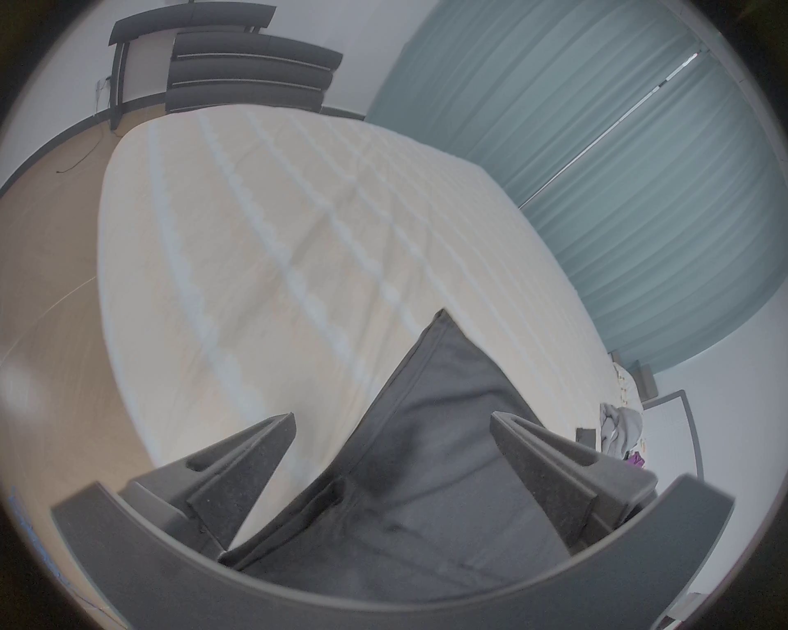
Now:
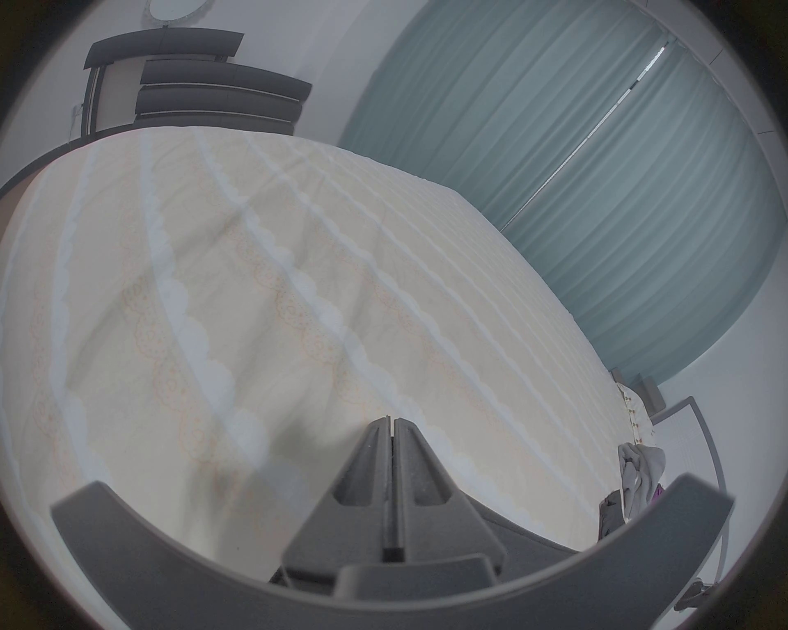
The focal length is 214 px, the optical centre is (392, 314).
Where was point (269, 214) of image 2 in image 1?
[369, 189]
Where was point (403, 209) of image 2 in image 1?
[441, 188]
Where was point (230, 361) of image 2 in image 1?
[378, 261]
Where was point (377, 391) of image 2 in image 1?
[439, 287]
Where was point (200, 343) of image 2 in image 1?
[363, 251]
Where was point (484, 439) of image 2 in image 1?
[491, 329]
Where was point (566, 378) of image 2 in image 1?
[555, 328]
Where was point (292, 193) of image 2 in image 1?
[375, 174]
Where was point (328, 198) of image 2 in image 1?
[396, 179]
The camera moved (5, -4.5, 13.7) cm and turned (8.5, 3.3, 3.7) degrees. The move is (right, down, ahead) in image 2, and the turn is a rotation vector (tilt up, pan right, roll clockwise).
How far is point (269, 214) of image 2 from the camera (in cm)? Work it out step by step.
Match in image 1: (369, 189)
Lens distortion: too large to triangulate
Estimated depth ≈ 16.4 cm
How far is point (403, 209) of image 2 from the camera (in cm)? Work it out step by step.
Match in image 1: (441, 188)
Lens distortion: too large to triangulate
Estimated depth ≈ 34.8 cm
